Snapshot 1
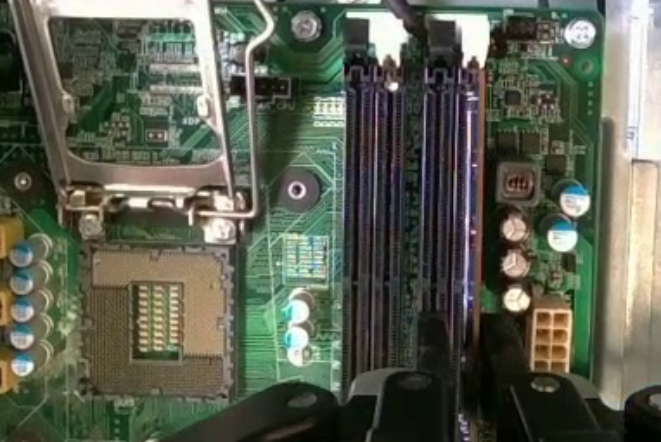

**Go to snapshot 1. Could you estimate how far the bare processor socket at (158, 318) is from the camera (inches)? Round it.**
7 inches, roughly.

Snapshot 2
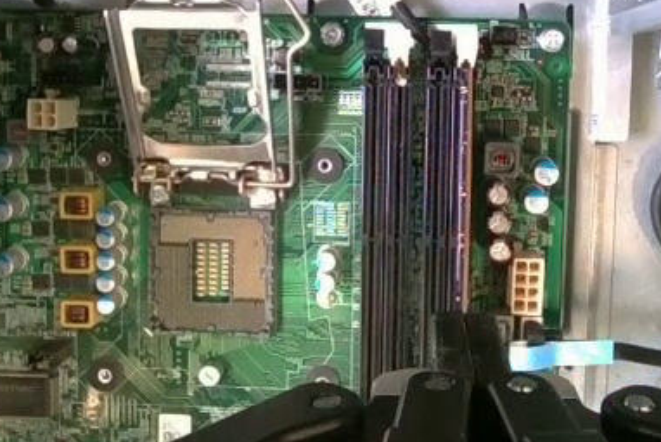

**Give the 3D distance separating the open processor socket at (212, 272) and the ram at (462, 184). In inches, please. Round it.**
Roughly 4 inches.

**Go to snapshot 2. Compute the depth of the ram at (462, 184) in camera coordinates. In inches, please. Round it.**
8 inches or so.

